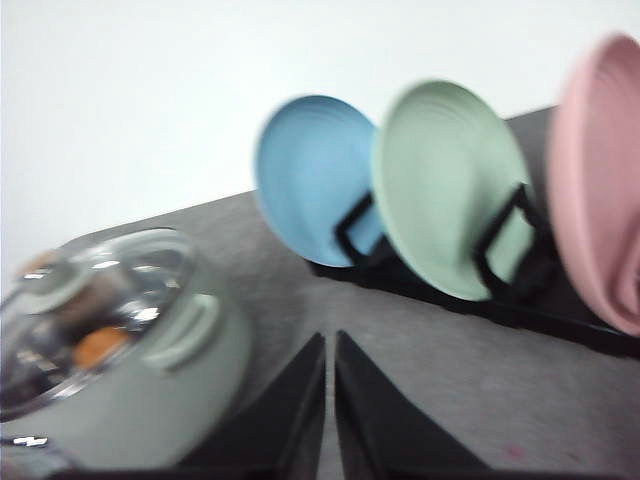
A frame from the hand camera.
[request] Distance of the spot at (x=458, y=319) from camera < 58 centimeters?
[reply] Yep
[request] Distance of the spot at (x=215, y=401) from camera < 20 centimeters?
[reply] Nope
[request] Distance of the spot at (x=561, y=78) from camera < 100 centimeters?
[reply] Yep
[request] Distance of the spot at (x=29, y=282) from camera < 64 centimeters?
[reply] Yep
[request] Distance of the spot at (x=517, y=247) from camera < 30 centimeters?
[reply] Nope
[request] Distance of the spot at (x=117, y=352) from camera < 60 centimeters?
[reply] Yep
